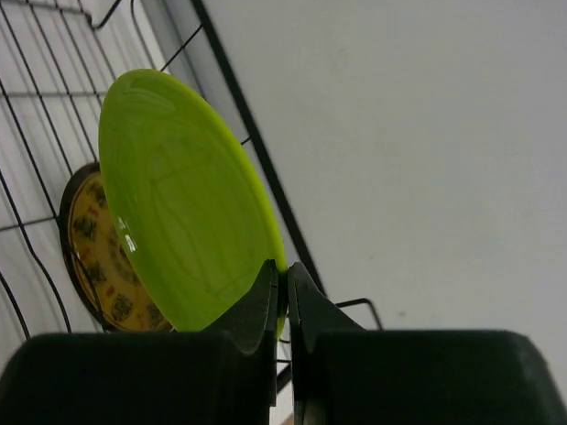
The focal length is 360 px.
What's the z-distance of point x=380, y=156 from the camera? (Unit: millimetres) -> around 411 mm
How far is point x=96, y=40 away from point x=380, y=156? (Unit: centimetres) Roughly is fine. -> around 36 cm
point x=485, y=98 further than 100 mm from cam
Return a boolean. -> true
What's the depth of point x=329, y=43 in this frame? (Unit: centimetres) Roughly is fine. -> around 42 cm
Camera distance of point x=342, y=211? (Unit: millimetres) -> around 456 mm
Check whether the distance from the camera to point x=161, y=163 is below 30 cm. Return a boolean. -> true
